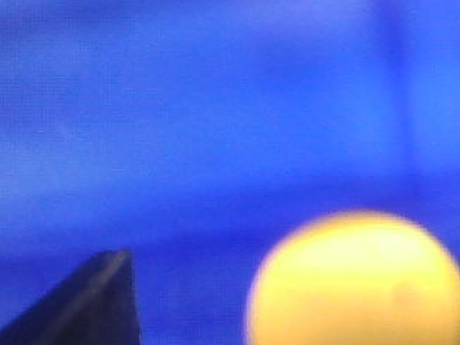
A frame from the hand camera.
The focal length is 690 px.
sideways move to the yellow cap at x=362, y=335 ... 0.5 cm right
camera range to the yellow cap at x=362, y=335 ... 10.9 cm
